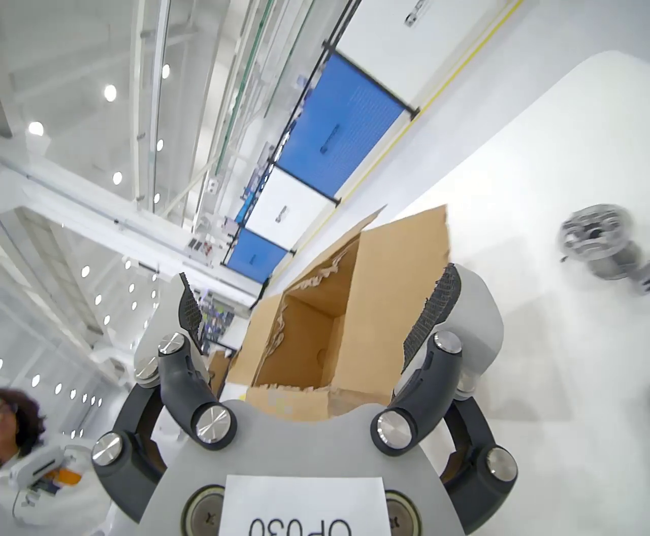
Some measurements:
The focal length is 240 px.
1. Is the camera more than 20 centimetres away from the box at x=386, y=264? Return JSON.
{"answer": true}
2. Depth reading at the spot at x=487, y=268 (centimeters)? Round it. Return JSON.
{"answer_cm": 34}
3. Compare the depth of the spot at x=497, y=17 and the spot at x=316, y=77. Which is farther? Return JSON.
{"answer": "spot at x=316, y=77"}
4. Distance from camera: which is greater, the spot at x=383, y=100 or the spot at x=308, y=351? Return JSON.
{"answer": "spot at x=383, y=100"}
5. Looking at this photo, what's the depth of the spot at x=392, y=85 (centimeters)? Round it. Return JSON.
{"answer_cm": 235}
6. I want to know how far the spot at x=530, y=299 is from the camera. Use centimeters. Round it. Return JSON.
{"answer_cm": 27}
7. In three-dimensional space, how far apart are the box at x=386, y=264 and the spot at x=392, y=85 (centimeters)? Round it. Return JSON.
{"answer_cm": 278}
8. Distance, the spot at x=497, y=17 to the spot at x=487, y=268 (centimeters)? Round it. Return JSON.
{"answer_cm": 269}
